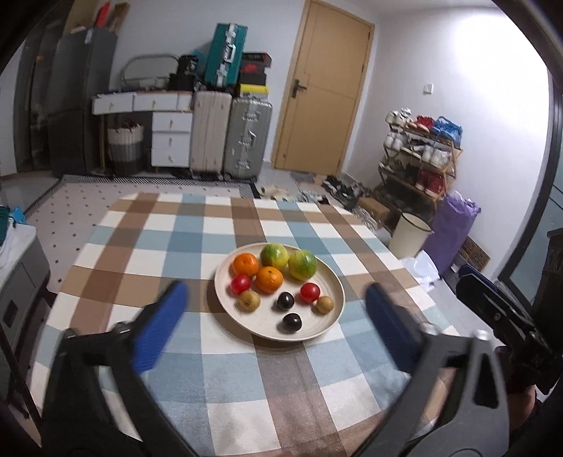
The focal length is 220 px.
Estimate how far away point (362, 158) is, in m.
2.445
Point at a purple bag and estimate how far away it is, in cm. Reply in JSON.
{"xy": [456, 213], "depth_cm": 102.6}
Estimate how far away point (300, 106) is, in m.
2.211
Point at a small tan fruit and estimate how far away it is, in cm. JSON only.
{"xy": [249, 300], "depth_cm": 27.6}
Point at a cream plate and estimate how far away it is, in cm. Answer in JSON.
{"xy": [264, 321], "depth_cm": 27.6}
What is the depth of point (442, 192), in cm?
124.0
